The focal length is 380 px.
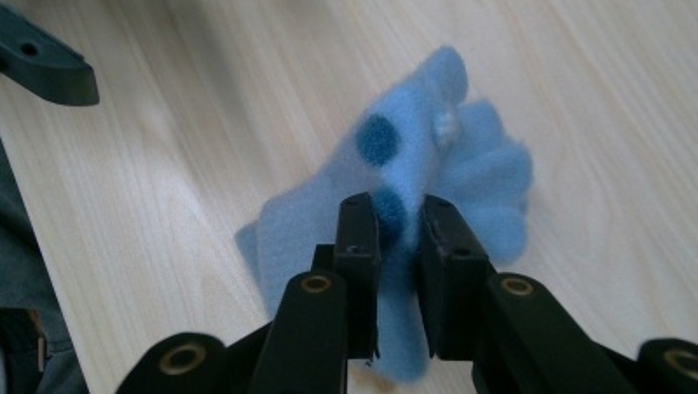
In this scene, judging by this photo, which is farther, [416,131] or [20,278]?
[20,278]

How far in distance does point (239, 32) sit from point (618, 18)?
0.199 meters

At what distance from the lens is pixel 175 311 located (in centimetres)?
17.8

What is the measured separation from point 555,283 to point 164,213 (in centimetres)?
18.9

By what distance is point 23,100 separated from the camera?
200 millimetres

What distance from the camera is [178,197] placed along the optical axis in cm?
18.7

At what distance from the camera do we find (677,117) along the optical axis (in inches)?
7.23

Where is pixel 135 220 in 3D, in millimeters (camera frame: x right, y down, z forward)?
(-104, 11, 186)

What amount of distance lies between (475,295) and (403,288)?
0.078 ft

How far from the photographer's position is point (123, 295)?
18.0 centimetres

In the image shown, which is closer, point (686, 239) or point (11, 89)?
point (686, 239)

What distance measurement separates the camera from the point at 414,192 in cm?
8.7

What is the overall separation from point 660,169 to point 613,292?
0.065m

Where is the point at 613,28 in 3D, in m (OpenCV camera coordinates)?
(0.138, -0.088, 0.193)

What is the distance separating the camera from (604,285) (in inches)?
6.78

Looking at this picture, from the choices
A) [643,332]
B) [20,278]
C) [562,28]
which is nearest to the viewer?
[643,332]

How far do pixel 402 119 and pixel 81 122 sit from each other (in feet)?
0.613

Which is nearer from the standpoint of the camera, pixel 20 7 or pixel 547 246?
pixel 547 246

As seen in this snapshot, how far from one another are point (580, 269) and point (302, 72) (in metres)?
0.166

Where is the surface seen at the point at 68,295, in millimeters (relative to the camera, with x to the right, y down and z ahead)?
(-133, 47, 181)

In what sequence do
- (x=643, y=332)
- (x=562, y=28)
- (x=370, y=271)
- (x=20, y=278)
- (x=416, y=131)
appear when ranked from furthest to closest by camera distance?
1. (x=20, y=278)
2. (x=562, y=28)
3. (x=643, y=332)
4. (x=416, y=131)
5. (x=370, y=271)

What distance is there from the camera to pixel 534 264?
0.575 ft

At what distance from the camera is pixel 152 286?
0.180 meters
